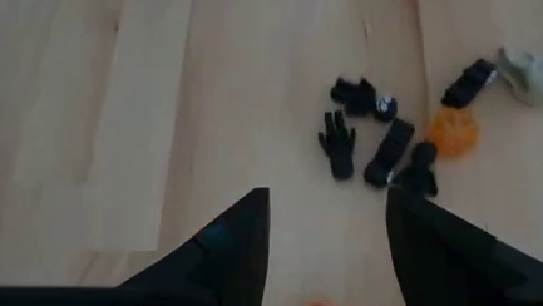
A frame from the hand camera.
Q1. In three-dimensional space, how far apart are the spot at (30,36) and the spot at (398,183) in centimeters? Answer in JSON.
A1. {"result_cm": 24.5}

Q2. What is the distance between the camera and the spot at (218,64) in centimeters? Answer in JSON.
A2. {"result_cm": 23.8}

Q3. Depth estimate for the spot at (30,36), please. Answer in centimeters. Answer in JSON.
A3. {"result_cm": 26.5}

Q4. Depth estimate for the spot at (54,85), please. Answer in centimeters. Answer in JSON.
A4. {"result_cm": 25.0}

